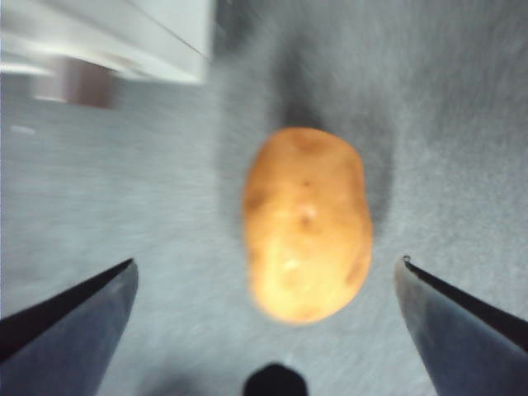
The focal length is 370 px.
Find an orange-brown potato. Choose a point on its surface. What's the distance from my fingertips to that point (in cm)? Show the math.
Where the fingertips would meet: pixel (270, 268), depth ≈ 13.4 cm
Orange-brown potato: pixel (307, 223), depth ≈ 15.3 cm
Ahead = object depth - fingertip depth = 15.3 - 13.4 = 1.9 cm
Right of the fingertips ≈ 1.5 cm
Down from the fingertips ≈ -1.5 cm
Total distance = √(ahead² + right² + down²) = √(1.9² + 1.5² + (-1.5)²) = 2.8 cm
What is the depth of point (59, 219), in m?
0.243
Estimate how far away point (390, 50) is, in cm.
20.1
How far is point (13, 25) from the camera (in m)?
0.096
